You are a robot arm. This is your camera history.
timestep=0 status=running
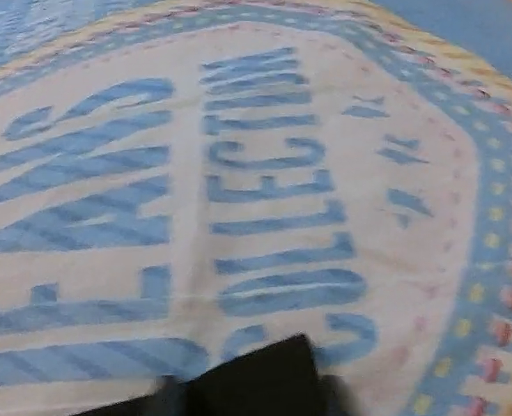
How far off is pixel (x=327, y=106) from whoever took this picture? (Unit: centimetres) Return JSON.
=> {"answer_cm": 18.3}
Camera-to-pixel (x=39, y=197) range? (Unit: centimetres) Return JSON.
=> {"answer_cm": 17.4}
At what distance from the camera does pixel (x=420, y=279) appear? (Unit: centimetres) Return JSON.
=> {"answer_cm": 13.1}
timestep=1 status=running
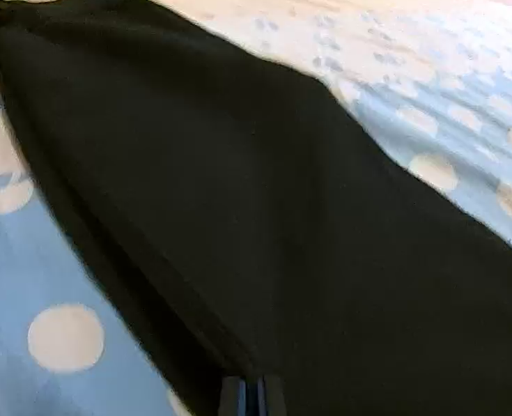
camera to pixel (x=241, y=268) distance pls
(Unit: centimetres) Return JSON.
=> {"answer_cm": 15.7}
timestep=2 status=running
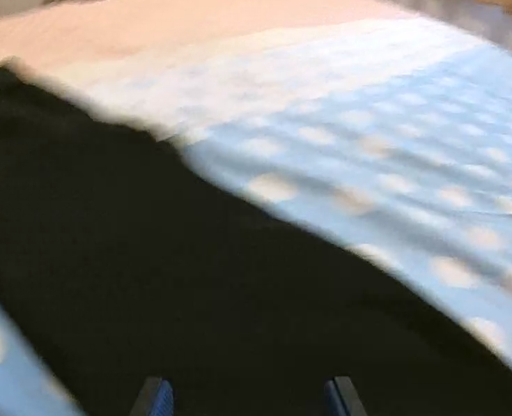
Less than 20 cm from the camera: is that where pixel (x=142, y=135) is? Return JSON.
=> {"answer": false}
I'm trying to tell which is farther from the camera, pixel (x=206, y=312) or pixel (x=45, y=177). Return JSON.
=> {"answer": "pixel (x=45, y=177)"}
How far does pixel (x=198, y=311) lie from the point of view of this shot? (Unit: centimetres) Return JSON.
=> {"answer_cm": 20.0}
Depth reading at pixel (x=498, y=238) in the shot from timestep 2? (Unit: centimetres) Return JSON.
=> {"answer_cm": 30.4}
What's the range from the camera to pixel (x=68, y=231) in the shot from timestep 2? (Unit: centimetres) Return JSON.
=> {"answer_cm": 23.0}
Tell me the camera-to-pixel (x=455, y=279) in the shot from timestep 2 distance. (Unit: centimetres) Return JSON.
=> {"answer_cm": 25.8}
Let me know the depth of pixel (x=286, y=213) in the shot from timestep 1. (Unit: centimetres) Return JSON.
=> {"answer_cm": 17.9}
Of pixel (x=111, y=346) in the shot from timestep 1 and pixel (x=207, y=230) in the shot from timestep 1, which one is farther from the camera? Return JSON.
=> {"answer": "pixel (x=207, y=230) in the shot from timestep 1"}
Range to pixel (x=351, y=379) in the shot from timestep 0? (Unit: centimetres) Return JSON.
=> {"answer_cm": 11.6}
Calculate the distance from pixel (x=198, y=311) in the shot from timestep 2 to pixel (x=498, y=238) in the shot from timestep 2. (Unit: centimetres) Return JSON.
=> {"answer_cm": 24.8}
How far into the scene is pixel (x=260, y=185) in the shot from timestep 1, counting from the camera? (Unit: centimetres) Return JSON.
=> {"answer_cm": 18.9}
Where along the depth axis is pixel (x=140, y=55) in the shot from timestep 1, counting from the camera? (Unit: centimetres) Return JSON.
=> {"answer_cm": 25.2}
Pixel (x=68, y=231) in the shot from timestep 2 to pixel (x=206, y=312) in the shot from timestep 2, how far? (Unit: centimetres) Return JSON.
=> {"answer_cm": 9.8}
